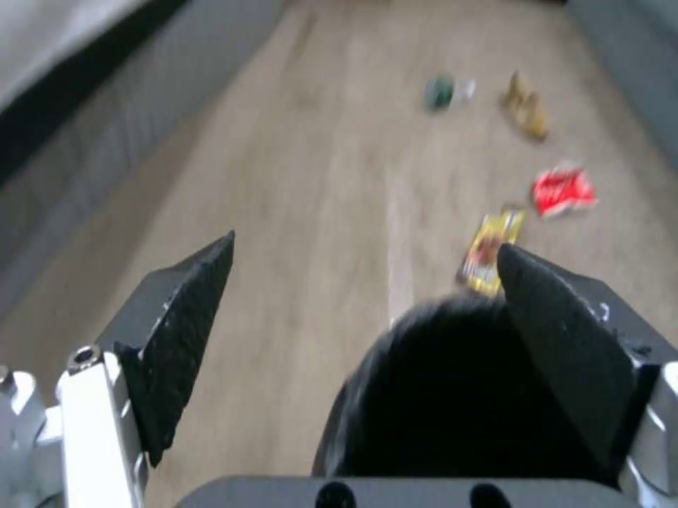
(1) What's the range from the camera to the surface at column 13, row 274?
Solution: 52.9 cm
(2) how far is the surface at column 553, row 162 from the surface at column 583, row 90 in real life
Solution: 41.7 cm
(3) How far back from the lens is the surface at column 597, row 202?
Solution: 82.9 cm
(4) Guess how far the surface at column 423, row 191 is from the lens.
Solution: 78.7 cm
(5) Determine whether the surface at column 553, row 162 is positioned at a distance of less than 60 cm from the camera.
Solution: no
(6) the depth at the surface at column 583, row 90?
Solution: 114.0 cm
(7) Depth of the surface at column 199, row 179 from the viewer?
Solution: 73.1 cm
